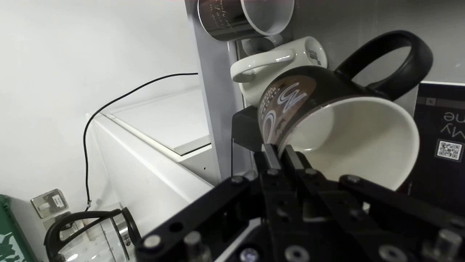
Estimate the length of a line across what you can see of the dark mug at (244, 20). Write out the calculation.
Real size ≈ 12.2 cm
Opposite edges: (200, 20), (289, 20)
Apparent size = 289 - 200 = 89 px
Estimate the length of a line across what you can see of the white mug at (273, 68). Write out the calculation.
Real size ≈ 11.1 cm
Opposite edges: (240, 87), (319, 43)
Apparent size = √((319 - 240)² + (87 - 43)²) = 90 px
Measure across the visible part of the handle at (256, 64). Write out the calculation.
Real size ≈ 7.3 cm
Opposite edges: (231, 77), (287, 49)
Apparent size = √((287 - 231)² + (77 - 49)²) = 63 px
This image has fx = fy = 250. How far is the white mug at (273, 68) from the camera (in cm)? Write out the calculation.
Distance from the camera = focal length × real size / apparent size = 250 × 11.1 / 90 = 30.8 cm
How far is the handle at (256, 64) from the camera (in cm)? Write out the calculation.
Distance from the camera = focal length × real size / apparent size = 250 × 7.3 / 63 = 29.0 cm
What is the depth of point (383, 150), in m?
0.18
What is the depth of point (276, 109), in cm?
17.9
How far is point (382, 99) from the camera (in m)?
0.15
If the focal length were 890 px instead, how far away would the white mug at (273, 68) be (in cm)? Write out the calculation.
Distance from the camera = focal length × real size / apparent size = 890 × 11.1 / 90 = 109.8 cm
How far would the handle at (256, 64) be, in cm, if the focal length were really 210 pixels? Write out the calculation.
Distance from the camera = focal length × real size / apparent size = 210 × 7.3 / 63 = 24.3 cm
